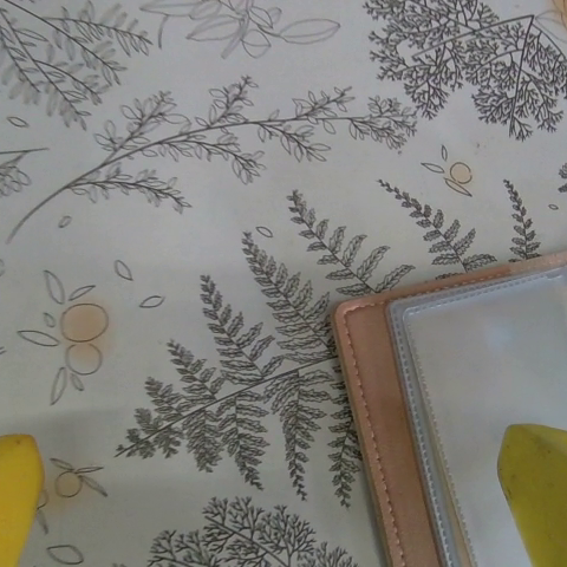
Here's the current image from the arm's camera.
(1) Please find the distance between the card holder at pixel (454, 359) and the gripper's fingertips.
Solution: 7.3 cm.
